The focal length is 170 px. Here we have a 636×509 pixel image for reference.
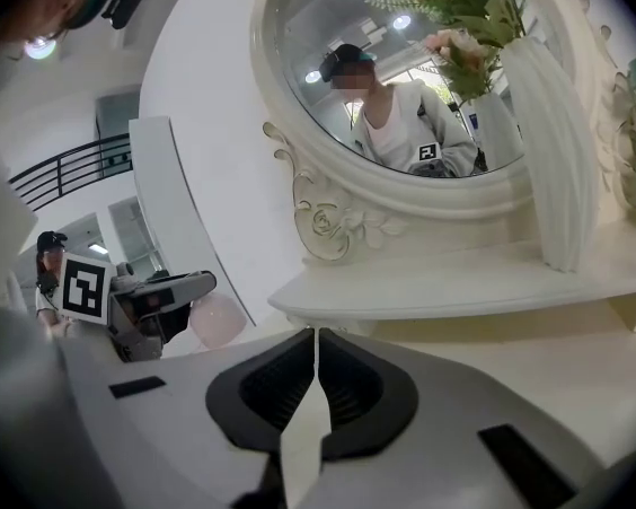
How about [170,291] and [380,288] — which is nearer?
[170,291]

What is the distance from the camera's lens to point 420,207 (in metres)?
0.20

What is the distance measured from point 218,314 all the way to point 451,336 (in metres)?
0.32

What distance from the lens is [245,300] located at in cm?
89.6

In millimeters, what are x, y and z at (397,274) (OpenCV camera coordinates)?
(115, 30, 234)

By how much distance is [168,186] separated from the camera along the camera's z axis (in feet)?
2.27

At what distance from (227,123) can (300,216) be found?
1.285 feet

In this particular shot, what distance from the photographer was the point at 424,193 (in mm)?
192

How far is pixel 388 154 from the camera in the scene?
22.0 centimetres

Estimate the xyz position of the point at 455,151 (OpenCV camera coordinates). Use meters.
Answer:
(0.181, -0.134, 0.167)

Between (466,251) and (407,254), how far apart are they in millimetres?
88

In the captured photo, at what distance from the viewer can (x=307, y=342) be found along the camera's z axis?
96 millimetres

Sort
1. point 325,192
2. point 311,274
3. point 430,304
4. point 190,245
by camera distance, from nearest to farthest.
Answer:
point 430,304, point 325,192, point 311,274, point 190,245

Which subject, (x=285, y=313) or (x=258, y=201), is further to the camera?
(x=258, y=201)

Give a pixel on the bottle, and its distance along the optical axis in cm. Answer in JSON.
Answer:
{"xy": [220, 316], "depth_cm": 21.0}

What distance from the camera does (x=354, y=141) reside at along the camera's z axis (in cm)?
23.7

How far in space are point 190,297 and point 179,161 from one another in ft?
3.28

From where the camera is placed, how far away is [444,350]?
0.571 feet
